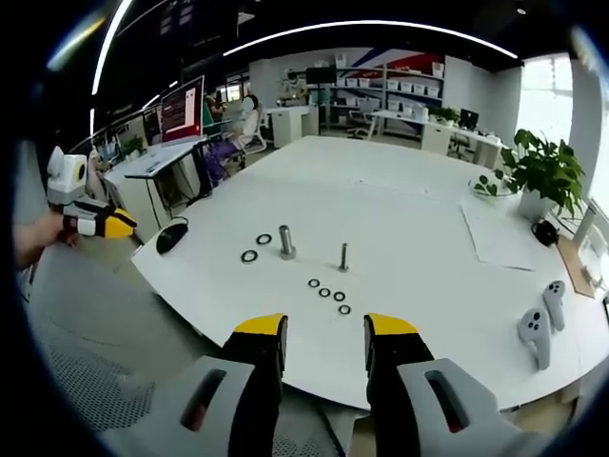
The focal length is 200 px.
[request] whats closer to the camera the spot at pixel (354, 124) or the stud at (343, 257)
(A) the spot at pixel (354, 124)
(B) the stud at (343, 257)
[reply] B
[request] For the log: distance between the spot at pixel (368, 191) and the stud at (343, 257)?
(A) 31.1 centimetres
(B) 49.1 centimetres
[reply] A
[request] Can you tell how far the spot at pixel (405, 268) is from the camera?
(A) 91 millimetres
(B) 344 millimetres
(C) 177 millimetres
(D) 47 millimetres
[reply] B
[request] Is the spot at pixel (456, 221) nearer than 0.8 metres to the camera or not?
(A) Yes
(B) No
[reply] A
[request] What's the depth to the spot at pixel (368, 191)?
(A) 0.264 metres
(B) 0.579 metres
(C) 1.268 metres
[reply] B
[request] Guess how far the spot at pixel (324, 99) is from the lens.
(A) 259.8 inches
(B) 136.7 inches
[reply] B
